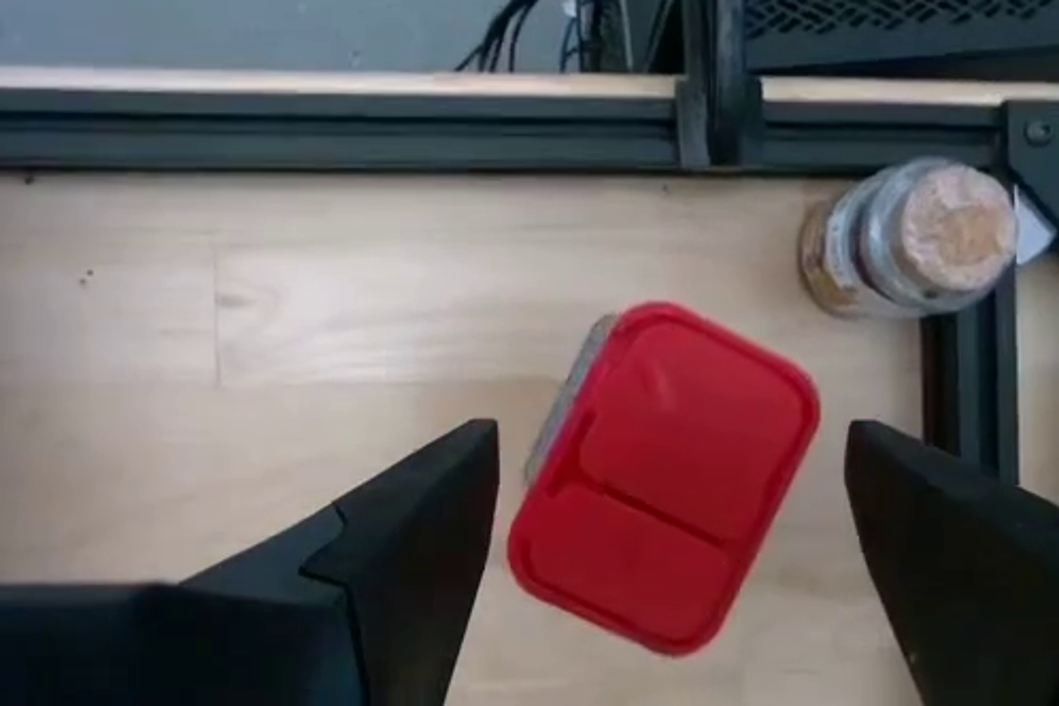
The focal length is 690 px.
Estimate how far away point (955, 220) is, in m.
0.164
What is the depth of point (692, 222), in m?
0.220
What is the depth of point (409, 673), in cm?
7.1
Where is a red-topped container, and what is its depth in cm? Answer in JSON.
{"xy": [677, 436], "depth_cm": 13.6}
